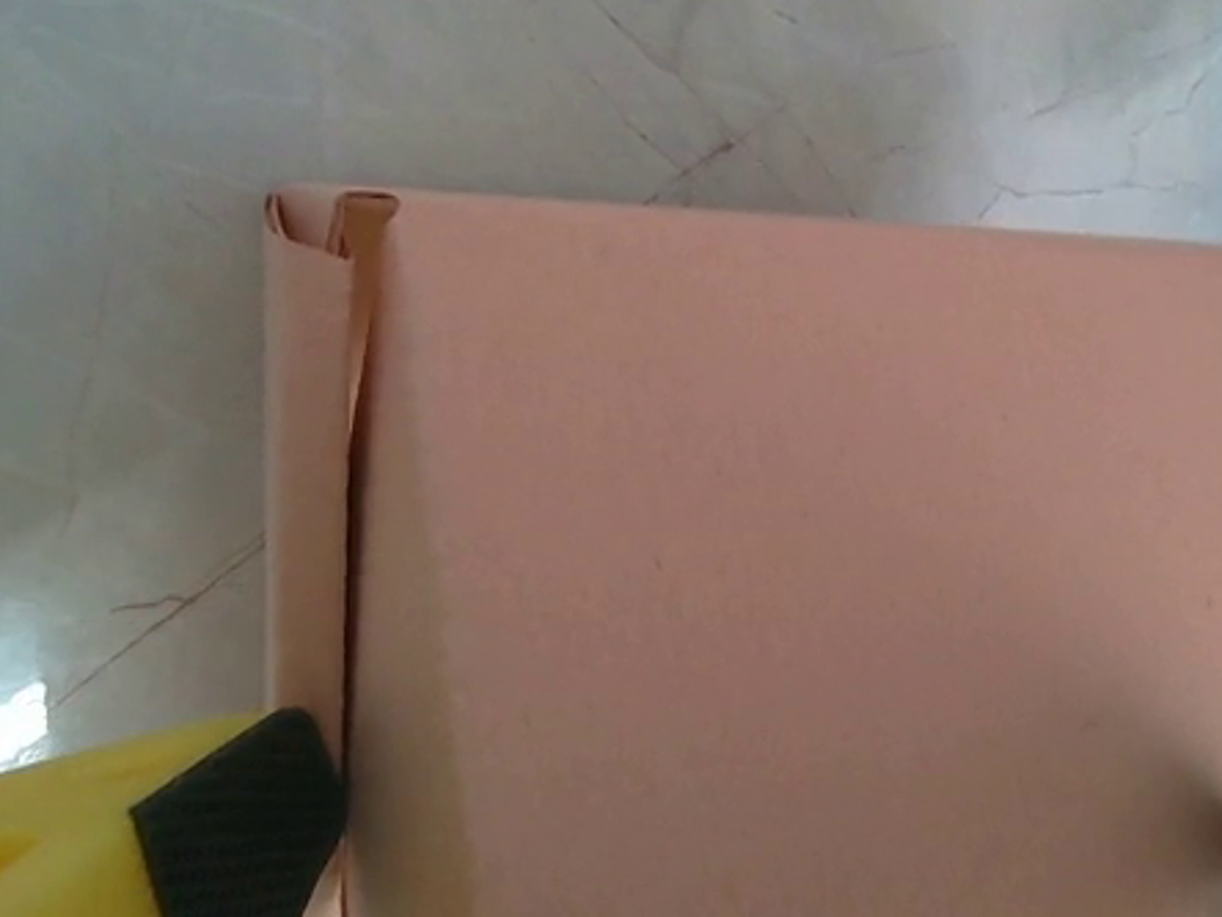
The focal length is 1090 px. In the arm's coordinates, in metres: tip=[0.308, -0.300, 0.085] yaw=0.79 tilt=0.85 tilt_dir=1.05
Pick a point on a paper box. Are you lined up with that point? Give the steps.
Paper box: pixel (799, 609)
Going straight down, the gripper lands at: (778, 768)
Gap right in the picture ≈ -0.003 m
Gap up in the picture ≈ 0.017 m
Picture right, in the arm's axes = (cos(yaw), sin(yaw)) = (cos(0.79), sin(0.79)) = (0.704, 0.710)
Picture up, in the arm's axes = (-sin(yaw), cos(yaw)) = (-0.710, 0.704)
Move = gap right * picture right + gap up * picture up = -0.003 * (0.704, 0.710) + 0.017 * (-0.710, 0.704) = (-0.014, 0.010) m
New position = tip + move = (0.308, -0.300) + (-0.014, 0.010) = (0.294, -0.290) m
Length of the move = sqrt((-0.014)^2 + 0.010^2) = 0.017 m
Lined up (within 0.02 m)? 0.017 < 0.02, so yes
